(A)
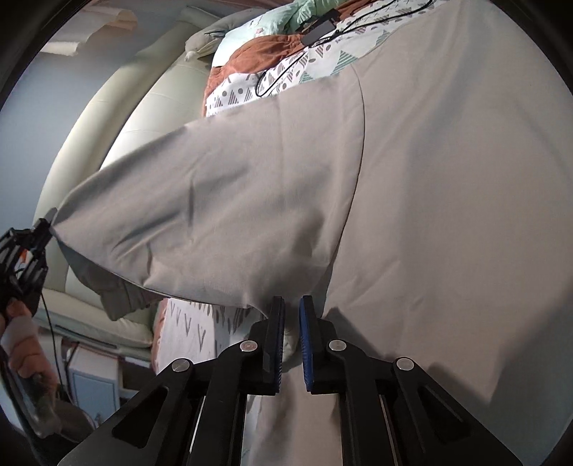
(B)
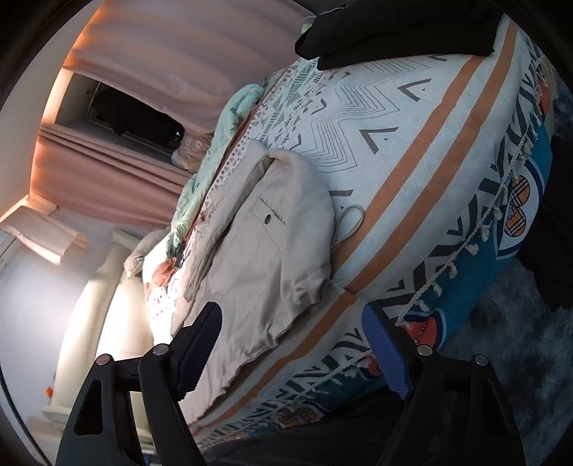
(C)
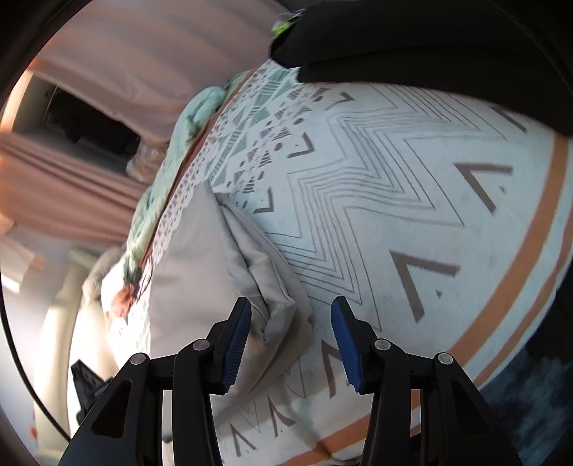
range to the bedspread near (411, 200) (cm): 12.9
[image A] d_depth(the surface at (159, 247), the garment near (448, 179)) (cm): 6.1
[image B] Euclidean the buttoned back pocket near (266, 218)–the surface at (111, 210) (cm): 204.5
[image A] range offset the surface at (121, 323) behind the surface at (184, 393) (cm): 57.2
